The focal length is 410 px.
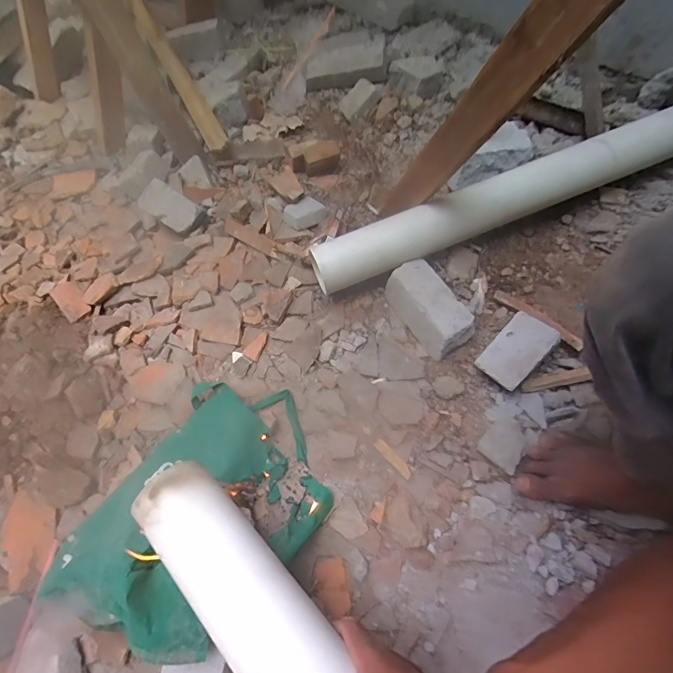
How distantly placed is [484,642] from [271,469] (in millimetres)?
358

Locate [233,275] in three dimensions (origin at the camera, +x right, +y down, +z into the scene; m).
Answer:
(-0.207, -0.123, 0.829)

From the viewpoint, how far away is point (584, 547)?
21.36 inches

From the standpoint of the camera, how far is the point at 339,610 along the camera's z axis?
548 mm

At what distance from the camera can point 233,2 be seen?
128.9cm

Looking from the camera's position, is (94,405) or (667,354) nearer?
(667,354)

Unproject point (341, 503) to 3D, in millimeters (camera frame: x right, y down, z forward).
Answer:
(7, 247, 610)

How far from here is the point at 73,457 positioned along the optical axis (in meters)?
0.684

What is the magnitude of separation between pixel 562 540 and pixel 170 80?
1325mm

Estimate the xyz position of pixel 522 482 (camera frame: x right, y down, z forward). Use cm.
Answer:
(26.3, 20.7, 58.3)

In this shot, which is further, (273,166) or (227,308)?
(273,166)

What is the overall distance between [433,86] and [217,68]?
24.29 inches

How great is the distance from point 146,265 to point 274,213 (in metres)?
0.293

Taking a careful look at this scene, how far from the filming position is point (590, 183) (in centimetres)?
74.3

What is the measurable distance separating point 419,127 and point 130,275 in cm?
73.4

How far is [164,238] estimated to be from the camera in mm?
911

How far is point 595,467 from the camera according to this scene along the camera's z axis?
557 mm

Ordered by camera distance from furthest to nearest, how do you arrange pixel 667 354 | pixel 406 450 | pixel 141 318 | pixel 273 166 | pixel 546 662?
1. pixel 273 166
2. pixel 141 318
3. pixel 406 450
4. pixel 546 662
5. pixel 667 354

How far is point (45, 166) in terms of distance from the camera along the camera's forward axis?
1.053 meters

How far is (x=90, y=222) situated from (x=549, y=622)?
112.2 cm

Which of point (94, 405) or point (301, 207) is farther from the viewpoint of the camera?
point (301, 207)

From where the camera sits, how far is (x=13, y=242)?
93.7cm

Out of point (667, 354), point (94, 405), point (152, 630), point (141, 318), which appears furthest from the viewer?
point (141, 318)
